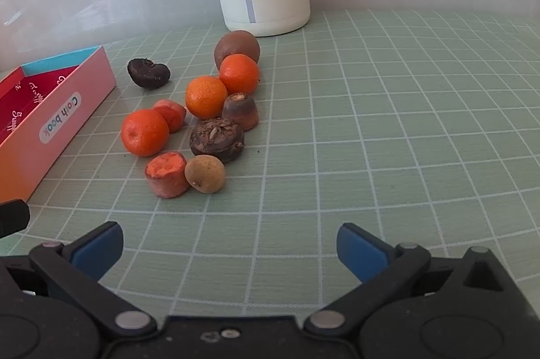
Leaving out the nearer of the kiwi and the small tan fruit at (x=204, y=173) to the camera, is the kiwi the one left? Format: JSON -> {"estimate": "yes"}
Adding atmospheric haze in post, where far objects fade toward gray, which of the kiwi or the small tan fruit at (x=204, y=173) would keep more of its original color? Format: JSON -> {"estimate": "the small tan fruit"}
